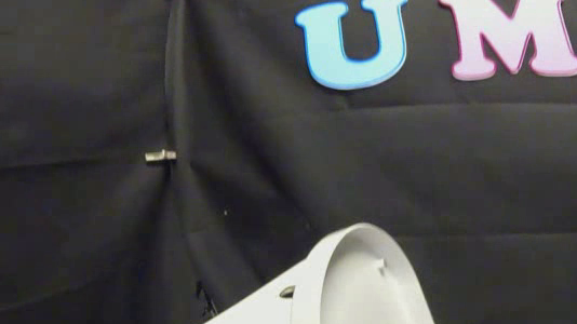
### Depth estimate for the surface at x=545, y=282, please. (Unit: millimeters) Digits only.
669

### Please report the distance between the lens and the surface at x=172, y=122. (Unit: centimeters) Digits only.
114.7

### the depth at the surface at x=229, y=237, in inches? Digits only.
41.9

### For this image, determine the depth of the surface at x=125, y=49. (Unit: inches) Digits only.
42.3

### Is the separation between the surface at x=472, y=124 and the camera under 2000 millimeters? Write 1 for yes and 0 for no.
1

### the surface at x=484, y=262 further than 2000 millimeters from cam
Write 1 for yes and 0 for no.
0

